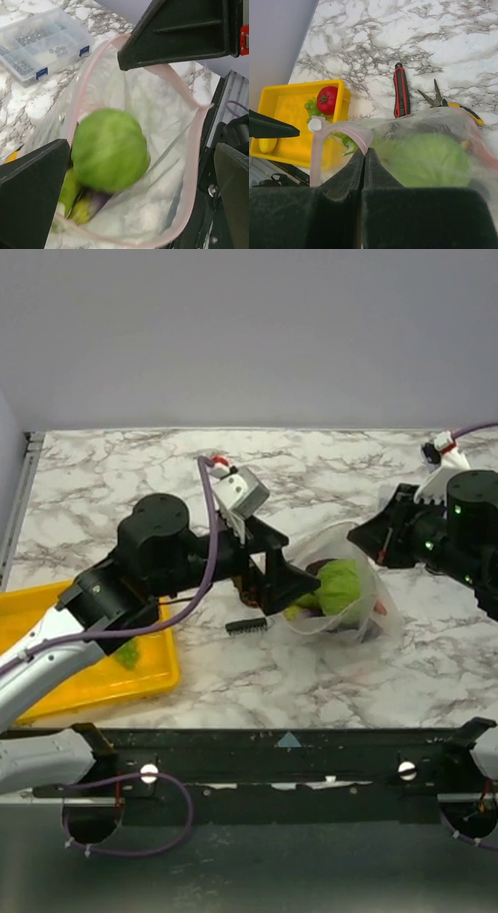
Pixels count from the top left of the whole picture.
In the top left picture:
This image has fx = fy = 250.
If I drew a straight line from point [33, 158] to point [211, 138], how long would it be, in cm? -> 54.2 centimetres
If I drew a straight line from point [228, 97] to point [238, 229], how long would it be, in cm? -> 63.8 centimetres
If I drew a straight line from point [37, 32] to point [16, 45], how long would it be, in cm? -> 6.3 centimetres
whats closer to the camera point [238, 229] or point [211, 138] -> point [238, 229]
